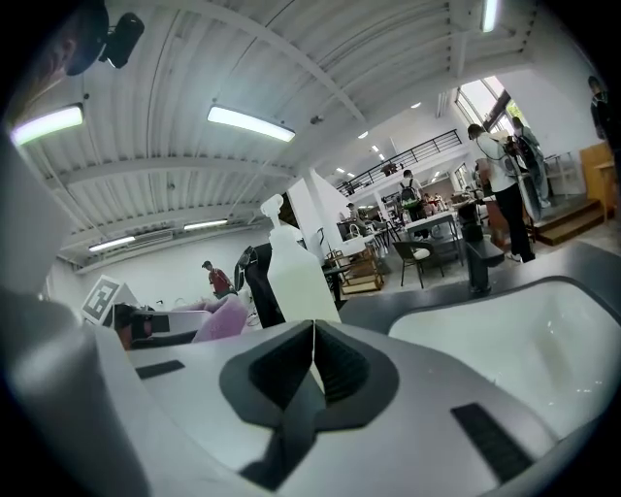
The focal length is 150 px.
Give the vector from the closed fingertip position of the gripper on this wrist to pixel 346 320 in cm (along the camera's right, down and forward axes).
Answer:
(10.3, 15.6, 28.9)

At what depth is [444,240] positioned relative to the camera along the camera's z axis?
5.928 ft

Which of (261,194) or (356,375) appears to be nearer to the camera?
(356,375)

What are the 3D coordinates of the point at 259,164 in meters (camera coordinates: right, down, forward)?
(-1.097, -1.705, 2.619)

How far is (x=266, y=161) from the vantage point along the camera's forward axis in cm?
253.4

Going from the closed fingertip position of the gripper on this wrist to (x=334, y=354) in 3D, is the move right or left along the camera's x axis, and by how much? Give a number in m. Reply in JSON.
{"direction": "right", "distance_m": 0.021}

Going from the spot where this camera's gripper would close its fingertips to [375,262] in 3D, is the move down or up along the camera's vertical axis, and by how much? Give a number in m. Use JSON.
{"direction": "down", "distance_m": 0.171}

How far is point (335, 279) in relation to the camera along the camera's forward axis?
126.8 centimetres

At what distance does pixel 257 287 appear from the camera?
1002 mm

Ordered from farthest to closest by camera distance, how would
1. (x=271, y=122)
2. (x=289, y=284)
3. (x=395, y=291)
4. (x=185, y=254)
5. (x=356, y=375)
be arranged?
1. (x=185, y=254)
2. (x=395, y=291)
3. (x=271, y=122)
4. (x=289, y=284)
5. (x=356, y=375)

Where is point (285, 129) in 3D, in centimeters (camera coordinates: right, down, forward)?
(-38.5, -163.4, 166.0)

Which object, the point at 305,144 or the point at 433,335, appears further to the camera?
the point at 305,144

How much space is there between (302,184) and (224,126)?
107.21 inches

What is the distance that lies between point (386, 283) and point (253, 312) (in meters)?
3.12

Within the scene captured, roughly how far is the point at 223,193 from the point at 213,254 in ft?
7.23

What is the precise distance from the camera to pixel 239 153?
7.049 feet

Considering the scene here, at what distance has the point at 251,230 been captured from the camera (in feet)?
17.26

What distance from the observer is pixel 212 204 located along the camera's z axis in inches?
130.56

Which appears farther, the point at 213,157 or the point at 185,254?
the point at 185,254

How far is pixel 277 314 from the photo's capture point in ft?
3.21

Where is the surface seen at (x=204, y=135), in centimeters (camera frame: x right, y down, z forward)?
(-152.8, -158.3, 144.4)

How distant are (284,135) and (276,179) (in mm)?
1860

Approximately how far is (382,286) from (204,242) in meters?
5.14

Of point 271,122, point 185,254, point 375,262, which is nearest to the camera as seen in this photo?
point 271,122

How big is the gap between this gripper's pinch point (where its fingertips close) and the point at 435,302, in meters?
0.38

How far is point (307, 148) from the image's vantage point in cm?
271.1

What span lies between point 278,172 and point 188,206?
2.37 m
